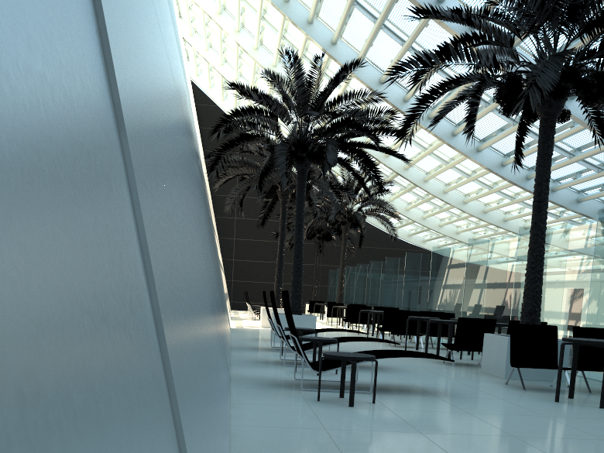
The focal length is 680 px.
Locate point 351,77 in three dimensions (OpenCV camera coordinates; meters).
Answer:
(1.66, -4.85, 24.41)

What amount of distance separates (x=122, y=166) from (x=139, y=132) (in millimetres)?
478

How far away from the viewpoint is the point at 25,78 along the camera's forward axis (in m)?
0.96

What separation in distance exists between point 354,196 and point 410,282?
11.5ft

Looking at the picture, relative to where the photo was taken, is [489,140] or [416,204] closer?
[489,140]

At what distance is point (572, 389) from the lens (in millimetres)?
8370

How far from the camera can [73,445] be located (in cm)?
77

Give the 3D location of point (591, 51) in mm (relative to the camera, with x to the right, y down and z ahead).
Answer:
(4591, -2684, 11700)

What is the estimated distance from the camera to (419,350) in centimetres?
1541

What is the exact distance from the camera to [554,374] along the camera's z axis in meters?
10.3

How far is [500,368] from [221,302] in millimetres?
4726

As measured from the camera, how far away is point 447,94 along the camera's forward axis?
21831 mm

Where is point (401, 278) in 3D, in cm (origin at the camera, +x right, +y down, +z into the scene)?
(352, 183, 2415)

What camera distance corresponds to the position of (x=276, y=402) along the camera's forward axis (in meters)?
6.72

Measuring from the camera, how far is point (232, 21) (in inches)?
1141

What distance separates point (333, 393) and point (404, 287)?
14473mm

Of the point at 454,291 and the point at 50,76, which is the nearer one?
the point at 50,76

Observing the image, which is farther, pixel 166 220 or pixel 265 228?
pixel 265 228

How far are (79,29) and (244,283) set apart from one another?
129 feet

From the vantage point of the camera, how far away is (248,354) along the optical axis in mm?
11961

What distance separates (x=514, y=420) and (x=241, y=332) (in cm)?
1254

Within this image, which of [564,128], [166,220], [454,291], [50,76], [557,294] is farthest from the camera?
[564,128]

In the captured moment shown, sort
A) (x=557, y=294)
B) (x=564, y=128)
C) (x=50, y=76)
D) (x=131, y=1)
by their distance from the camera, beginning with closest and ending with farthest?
(x=50, y=76) → (x=131, y=1) → (x=557, y=294) → (x=564, y=128)
